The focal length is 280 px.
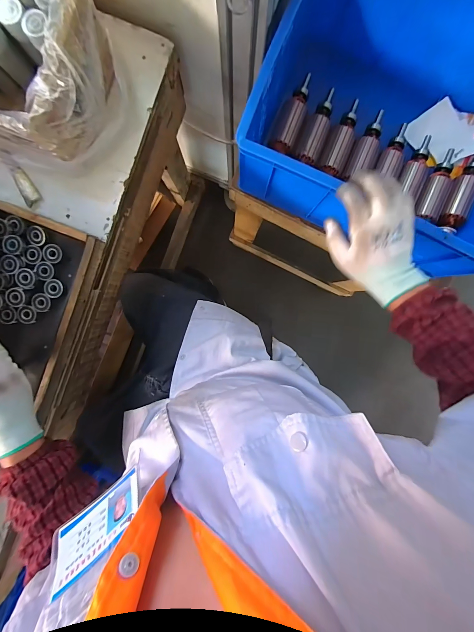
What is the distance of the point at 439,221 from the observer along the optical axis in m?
0.557

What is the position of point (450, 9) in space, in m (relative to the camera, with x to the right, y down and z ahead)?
(0.344, -0.494, 0.445)

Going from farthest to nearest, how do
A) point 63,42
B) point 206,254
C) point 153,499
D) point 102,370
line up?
point 206,254, point 102,370, point 63,42, point 153,499

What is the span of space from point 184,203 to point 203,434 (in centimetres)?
97.3

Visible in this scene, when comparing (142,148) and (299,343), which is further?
(299,343)

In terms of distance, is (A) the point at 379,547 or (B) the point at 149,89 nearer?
(A) the point at 379,547

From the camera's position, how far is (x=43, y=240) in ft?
1.485

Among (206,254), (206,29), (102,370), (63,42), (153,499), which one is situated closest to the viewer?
(153,499)

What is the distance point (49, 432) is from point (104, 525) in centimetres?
40.8

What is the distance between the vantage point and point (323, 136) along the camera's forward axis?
526 mm

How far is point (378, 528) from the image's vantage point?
0.561 ft

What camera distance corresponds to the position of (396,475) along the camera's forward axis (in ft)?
0.628

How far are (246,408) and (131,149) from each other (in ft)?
1.520

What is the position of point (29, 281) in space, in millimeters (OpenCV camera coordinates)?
(-339, -57, 450)

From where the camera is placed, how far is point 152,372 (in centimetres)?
56.4

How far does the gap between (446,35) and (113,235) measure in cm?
67.4

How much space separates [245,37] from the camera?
0.423m

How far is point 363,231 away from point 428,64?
0.446 meters

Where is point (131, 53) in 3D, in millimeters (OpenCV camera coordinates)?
(-174, -435, 458)

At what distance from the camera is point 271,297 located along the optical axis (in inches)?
45.15

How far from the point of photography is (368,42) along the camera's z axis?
20.38 inches

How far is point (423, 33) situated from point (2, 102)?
2.436ft

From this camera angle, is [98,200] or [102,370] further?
[102,370]
